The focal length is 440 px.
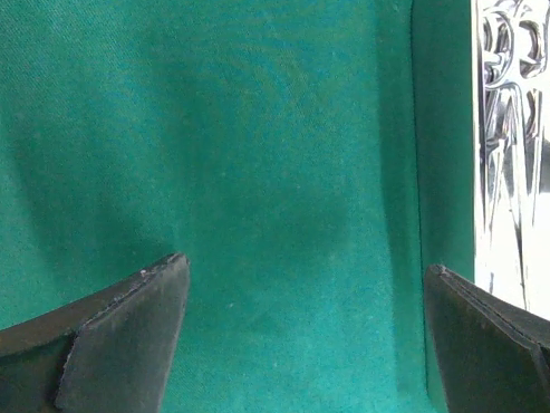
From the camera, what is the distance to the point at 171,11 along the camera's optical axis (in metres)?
0.142

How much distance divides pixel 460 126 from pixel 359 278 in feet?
0.247

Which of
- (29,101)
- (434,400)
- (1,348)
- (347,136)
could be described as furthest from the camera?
(434,400)

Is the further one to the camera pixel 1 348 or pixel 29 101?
pixel 29 101

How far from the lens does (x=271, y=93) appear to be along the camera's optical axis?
0.158m

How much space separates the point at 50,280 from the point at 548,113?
0.221 metres

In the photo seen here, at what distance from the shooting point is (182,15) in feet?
0.471

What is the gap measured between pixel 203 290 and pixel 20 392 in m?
0.102

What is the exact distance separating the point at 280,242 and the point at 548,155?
0.141 meters

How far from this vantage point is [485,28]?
17.5 cm

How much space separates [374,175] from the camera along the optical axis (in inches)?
7.05

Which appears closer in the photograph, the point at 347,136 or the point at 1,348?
the point at 1,348

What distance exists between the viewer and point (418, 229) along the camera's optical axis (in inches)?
7.59

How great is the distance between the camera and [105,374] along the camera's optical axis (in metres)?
0.093

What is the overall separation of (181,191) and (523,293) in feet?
0.607

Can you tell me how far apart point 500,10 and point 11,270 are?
209mm

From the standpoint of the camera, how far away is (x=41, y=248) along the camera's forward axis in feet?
0.478

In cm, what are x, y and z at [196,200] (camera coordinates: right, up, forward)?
(-2.8, 0.2, 15.9)

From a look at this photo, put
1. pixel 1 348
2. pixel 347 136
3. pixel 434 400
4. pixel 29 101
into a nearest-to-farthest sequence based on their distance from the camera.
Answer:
1. pixel 1 348
2. pixel 29 101
3. pixel 347 136
4. pixel 434 400

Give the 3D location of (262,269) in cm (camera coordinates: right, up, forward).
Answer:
(-0.5, -2.5, 17.3)

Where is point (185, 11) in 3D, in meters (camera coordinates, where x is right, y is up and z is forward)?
(-0.029, 0.063, 0.143)

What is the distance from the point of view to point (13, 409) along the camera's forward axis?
0.064 metres

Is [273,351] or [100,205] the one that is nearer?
[100,205]
